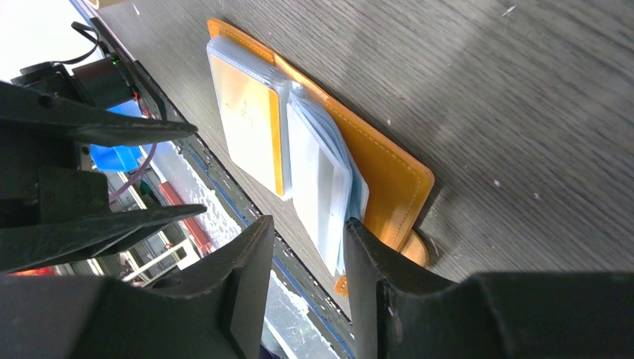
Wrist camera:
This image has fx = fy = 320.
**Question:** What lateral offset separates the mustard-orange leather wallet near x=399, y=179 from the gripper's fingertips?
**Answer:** 1.5 in to the right

